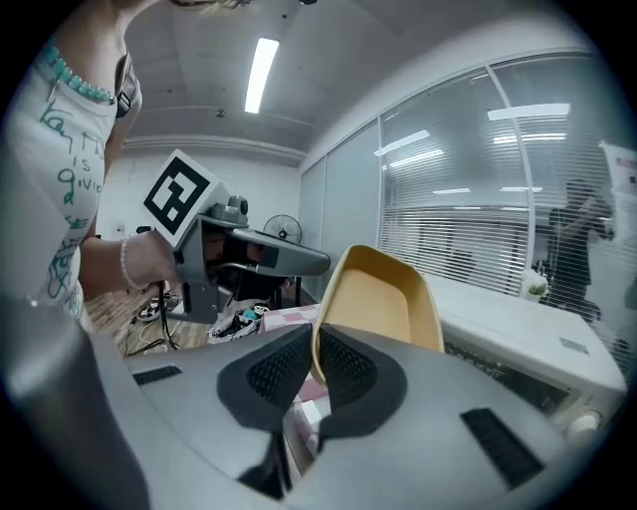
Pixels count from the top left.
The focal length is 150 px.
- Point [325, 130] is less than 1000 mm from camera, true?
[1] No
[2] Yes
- 1
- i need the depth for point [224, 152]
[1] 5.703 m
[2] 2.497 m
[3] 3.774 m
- 2
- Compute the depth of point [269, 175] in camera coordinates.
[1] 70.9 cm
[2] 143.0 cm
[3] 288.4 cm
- 3
